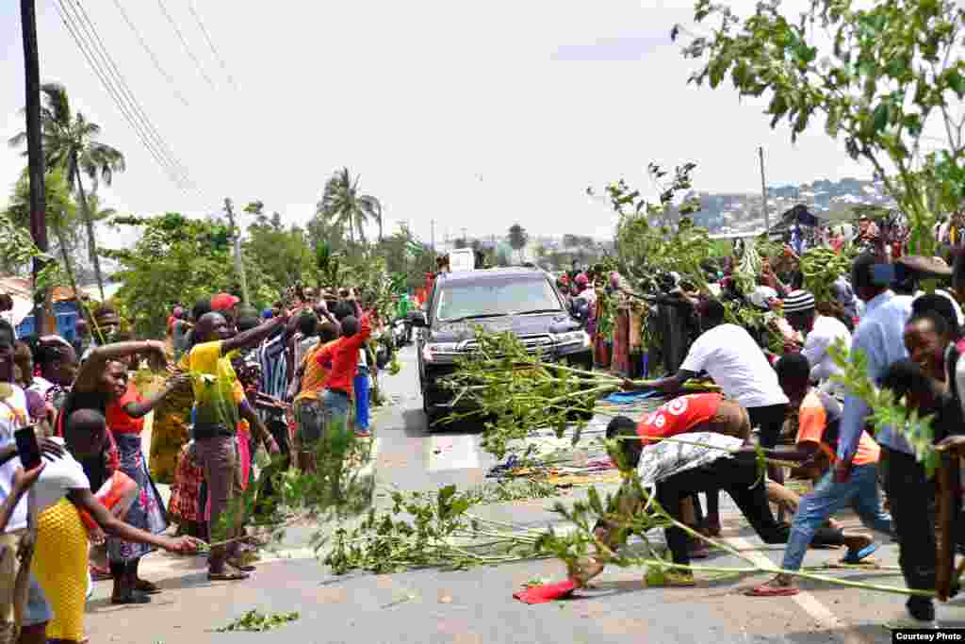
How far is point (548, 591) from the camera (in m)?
8.258
